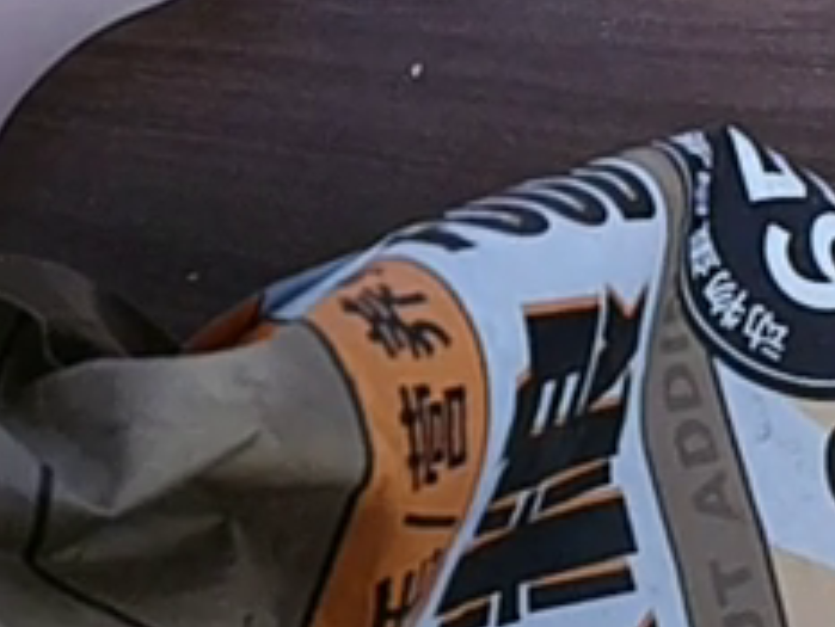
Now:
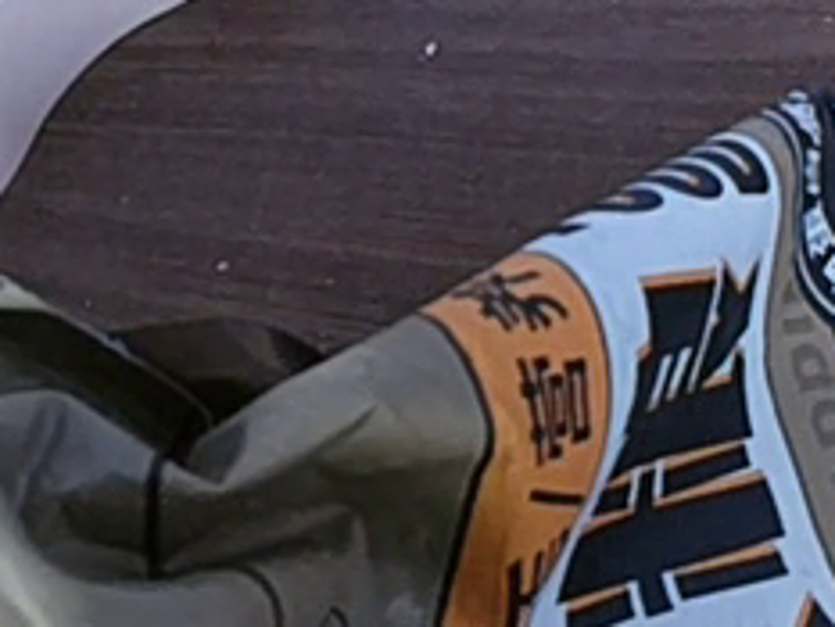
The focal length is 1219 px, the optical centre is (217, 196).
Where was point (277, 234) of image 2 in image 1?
[250, 248]
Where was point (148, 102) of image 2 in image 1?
[121, 102]
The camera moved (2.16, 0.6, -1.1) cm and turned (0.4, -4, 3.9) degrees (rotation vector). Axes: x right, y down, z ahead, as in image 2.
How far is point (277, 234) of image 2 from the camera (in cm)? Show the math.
Same point in image 1: (250, 248)
Lens distortion: small
Corrected for the turn = (250, 248) rotated by (-0.4, 4, -3.9) degrees = (339, 251)
Shift in x = 339 − 277 = 62 px
Pixels from centre = 339 − 217 = 122 px
Depth = (focal length × move right − pixels from centre × move ahead) ÷ shift = (1219 × 2.16 − 122 × (-1.1)) ÷ 62 = (2633.04 − (-134.2)) ÷ 62 = 2767.24 ÷ 62 = 44.6 cm
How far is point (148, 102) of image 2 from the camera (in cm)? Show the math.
Same point in image 1: (121, 102)
Lens distortion: small
Corrected for the turn = (121, 102) rotated by (-0.4, 4, -3.9) degrees = (200, 115)
Shift in x = 200 − 148 = 52 px
Pixels from centre = 200 − 217 = -17 px
Depth = (focal length × move right − pixels from centre × move ahead) ÷ shift = (1219 × 2.16 − (-17) × (-1.1)) ÷ 52 = (2633.04 − 18.7) ÷ 52 = 2614.34 ÷ 52 = 50.3 cm
